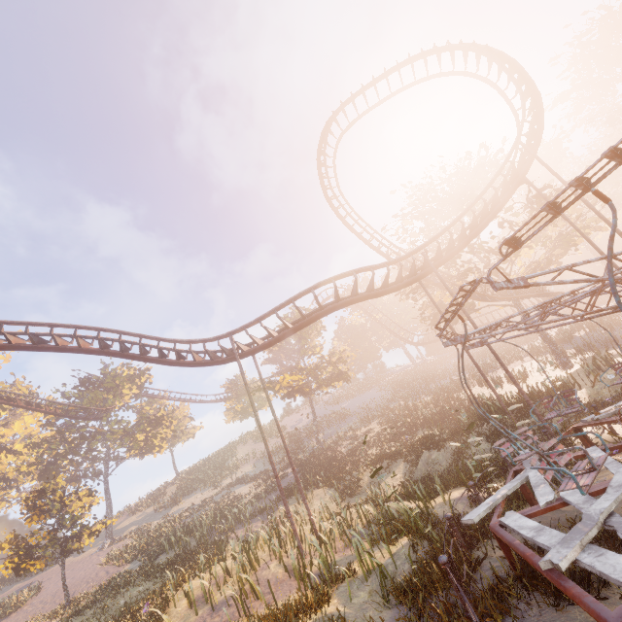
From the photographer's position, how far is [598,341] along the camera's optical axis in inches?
1004

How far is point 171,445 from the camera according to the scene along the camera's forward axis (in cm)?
5112

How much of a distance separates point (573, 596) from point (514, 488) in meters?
3.90

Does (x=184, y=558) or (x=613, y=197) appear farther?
(x=613, y=197)

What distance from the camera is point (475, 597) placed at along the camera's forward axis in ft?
16.5

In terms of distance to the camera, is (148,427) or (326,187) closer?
(326,187)

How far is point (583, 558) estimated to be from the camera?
345 cm

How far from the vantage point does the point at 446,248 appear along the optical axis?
58.2 feet

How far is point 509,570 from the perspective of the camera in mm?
5500

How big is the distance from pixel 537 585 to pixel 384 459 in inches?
653

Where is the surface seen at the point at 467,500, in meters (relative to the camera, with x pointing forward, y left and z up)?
(10.40, -5.25, -6.32)

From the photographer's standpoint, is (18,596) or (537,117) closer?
(537,117)

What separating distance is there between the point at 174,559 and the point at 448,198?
1217 inches

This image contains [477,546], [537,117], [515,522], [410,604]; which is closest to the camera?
[515,522]

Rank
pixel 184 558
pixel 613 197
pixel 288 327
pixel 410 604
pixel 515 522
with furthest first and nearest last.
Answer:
pixel 613 197, pixel 184 558, pixel 288 327, pixel 410 604, pixel 515 522

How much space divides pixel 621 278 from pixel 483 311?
281 ft

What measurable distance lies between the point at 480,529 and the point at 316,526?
393 inches

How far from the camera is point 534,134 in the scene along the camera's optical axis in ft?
55.4

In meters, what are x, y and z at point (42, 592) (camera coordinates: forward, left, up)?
(25.02, 21.62, -22.63)

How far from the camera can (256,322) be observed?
14.8 meters

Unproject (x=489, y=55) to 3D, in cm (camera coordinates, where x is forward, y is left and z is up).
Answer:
(1734, -995, 1423)

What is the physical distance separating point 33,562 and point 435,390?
35.8m

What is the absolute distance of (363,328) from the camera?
7294 cm
